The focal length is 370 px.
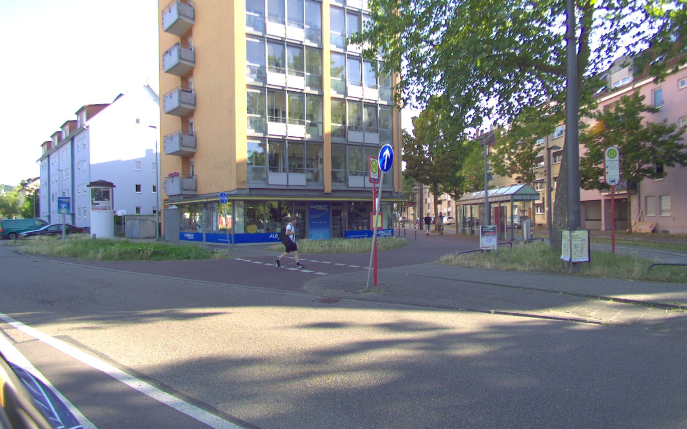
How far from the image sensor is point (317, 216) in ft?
76.0

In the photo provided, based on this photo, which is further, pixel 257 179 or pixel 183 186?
pixel 183 186

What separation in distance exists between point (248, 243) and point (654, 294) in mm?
17776

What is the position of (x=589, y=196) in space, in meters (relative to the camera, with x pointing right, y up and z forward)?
(24.15, 1.75, 36.57)

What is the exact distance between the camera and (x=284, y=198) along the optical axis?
815 inches

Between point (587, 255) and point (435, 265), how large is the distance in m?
4.34

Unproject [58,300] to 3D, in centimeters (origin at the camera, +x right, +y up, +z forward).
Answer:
(-578, -169, 736)

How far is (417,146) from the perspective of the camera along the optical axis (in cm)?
3217

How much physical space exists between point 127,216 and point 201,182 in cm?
2118

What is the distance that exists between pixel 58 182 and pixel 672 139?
71578 mm

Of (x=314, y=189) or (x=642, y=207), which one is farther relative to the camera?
(x=642, y=207)

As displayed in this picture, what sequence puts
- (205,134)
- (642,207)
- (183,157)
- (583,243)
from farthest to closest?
1. (642,207)
2. (183,157)
3. (205,134)
4. (583,243)

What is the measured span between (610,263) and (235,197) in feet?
52.9

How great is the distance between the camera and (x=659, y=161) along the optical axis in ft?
81.9

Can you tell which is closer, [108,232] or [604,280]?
[604,280]

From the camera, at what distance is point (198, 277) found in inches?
422

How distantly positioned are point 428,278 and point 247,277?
5.20 metres

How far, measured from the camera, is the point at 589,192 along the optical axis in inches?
1440

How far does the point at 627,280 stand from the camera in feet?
30.4

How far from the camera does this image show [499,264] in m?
12.0

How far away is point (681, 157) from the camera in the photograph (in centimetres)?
2528

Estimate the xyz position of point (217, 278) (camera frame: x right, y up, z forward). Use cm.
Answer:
(-363, -178, 1053)

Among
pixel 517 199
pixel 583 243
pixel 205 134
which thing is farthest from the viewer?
pixel 205 134
